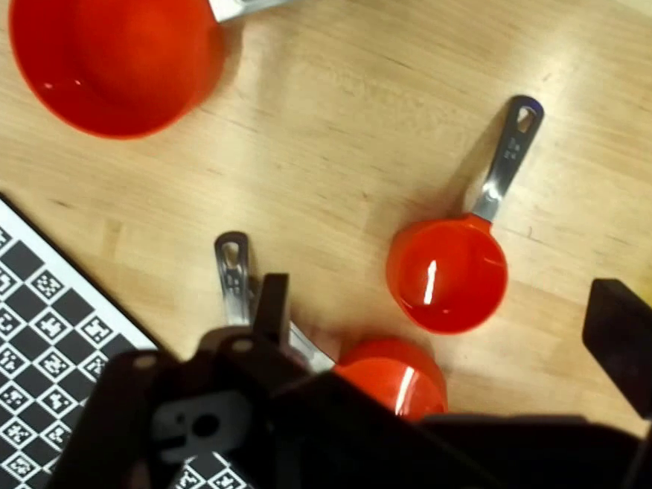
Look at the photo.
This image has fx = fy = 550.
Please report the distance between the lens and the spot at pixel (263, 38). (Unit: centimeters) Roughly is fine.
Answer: 29
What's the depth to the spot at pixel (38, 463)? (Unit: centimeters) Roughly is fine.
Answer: 39
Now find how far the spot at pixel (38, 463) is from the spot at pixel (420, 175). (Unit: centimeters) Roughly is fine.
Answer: 33
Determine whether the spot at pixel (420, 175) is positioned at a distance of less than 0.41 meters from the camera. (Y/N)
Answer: Y
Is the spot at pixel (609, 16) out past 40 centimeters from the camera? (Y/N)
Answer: N
